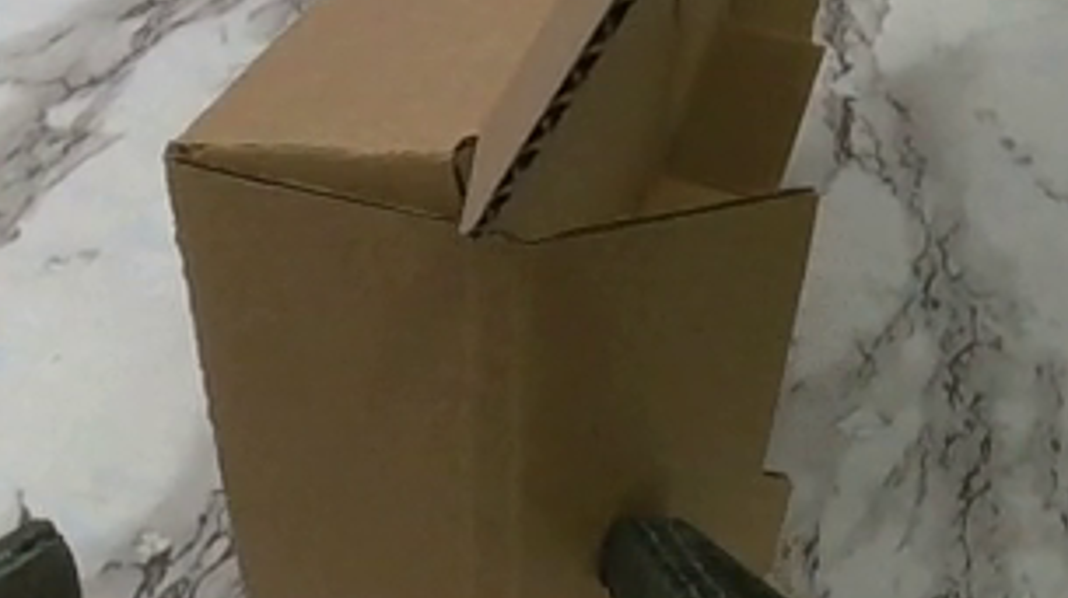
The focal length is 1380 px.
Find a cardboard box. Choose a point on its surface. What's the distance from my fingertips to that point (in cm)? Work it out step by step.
Where the fingertips would meet: at (345, 553), depth ≈ 14.9 cm
Cardboard box: at (495, 239), depth ≈ 12.3 cm
Forward = object depth - fingertip depth = 12.3 - 14.9 = -2.6 cm
Right of the fingertips ≈ 1.5 cm
Down from the fingertips ≈ -3.1 cm
Total distance = √(forward² + right² + down²) = √((-2.6)² + 1.5² + (-3.1)²) = 4.3 cm
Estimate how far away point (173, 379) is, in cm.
29.7
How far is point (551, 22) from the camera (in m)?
0.111
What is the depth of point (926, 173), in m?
0.344
